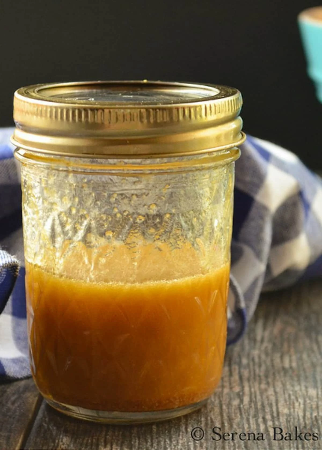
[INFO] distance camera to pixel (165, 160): 0.332 m
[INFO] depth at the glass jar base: 0.351 m
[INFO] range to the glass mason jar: 0.343 m
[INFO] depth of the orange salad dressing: 0.344 m
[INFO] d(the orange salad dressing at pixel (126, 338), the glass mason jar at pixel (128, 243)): 0.030 m
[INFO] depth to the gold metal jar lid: 0.319 m
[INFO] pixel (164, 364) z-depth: 0.349 m
